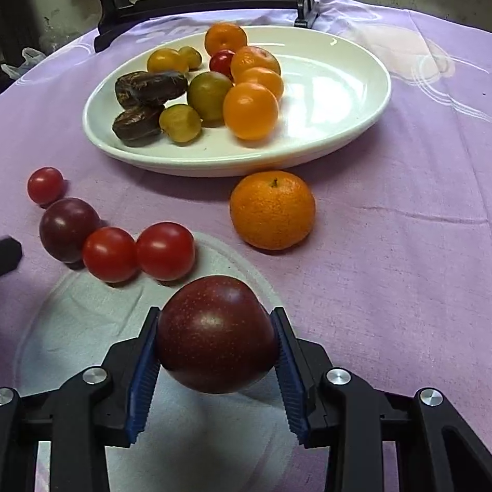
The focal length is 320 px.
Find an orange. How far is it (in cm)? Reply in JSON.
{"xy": [272, 205], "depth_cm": 14.9}
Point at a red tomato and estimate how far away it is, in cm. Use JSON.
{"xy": [165, 248], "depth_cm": 15.1}
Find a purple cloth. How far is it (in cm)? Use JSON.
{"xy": [465, 259], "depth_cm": 14.1}
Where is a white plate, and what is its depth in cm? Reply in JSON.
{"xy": [338, 88], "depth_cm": 24.2}
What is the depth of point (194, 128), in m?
0.213
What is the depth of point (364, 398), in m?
0.065
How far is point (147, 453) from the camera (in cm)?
11.4
